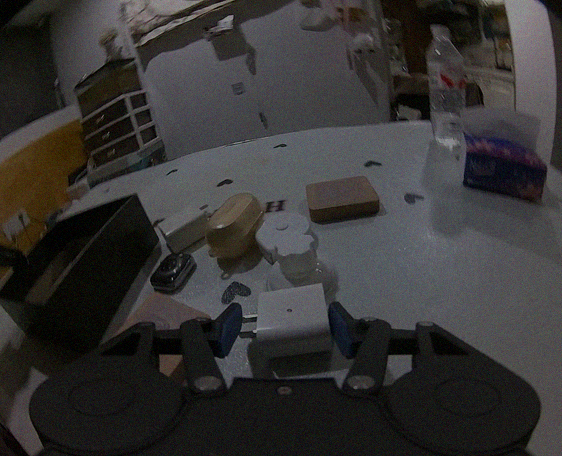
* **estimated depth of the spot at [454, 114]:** 0.348m
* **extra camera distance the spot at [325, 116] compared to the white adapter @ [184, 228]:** 0.797m
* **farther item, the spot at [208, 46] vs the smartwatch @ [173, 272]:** the spot at [208, 46]
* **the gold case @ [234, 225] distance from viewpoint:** 0.227m
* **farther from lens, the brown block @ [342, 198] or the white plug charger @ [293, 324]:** the brown block
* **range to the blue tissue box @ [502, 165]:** 0.218m
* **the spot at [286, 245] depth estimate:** 0.187m
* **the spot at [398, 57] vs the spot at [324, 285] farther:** the spot at [398, 57]
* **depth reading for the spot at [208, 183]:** 0.426m
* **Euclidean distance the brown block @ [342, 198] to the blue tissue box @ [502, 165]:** 0.205m
